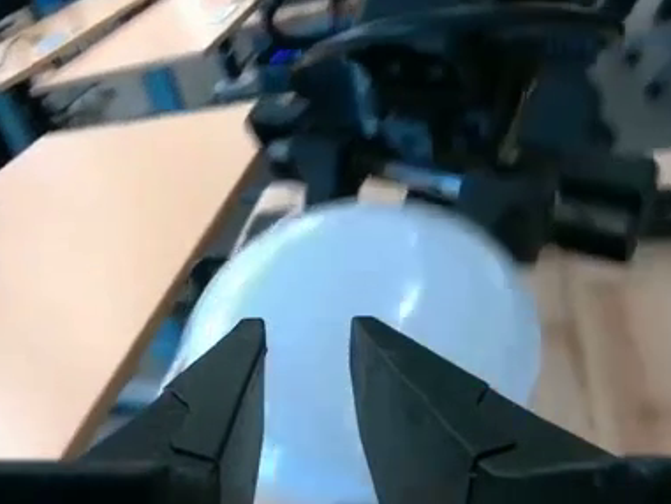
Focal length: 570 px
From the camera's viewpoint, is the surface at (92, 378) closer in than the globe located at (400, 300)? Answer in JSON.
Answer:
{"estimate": false}
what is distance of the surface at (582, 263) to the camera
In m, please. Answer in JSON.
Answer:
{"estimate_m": 0.612}
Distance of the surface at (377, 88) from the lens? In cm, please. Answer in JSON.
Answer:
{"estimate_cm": 25.0}
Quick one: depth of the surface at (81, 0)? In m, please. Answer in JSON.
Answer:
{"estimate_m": 3.035}
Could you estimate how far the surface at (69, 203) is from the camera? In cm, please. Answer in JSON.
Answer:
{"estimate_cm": 103.1}
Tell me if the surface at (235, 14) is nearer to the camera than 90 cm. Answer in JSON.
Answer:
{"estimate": false}
